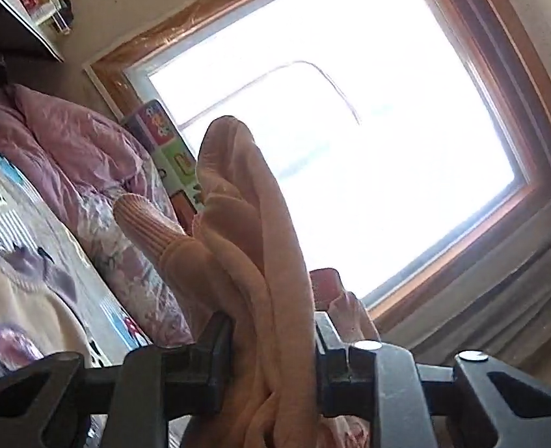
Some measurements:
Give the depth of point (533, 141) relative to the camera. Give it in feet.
7.0 ft
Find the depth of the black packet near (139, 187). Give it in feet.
The camera can't see the black packet from here.
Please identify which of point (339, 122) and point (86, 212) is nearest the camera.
Point (86, 212)
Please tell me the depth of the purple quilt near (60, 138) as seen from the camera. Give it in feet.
4.6 ft
